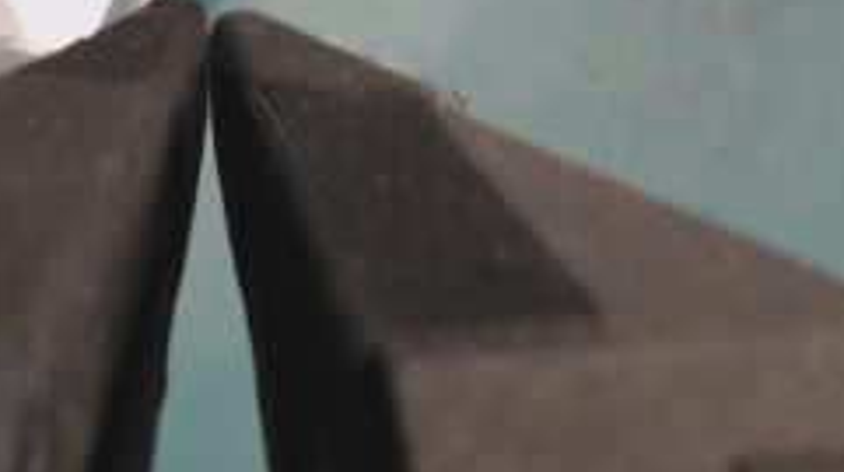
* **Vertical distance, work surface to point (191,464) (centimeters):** 0.0
